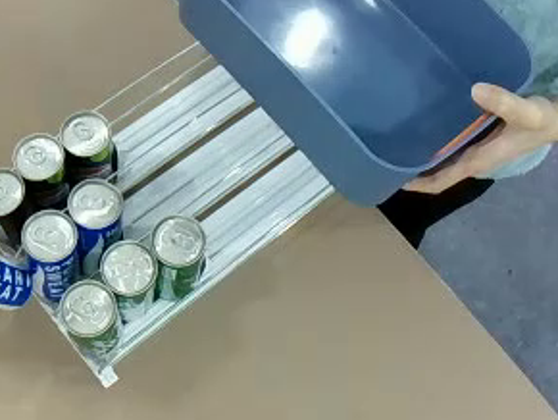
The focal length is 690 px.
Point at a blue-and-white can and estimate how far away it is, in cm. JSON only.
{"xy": [47, 239], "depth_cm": 62.1}
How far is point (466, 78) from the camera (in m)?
0.619
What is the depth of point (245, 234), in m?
0.785
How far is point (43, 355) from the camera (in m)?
0.730
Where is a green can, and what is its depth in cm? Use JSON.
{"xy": [85, 311], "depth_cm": 60.7}
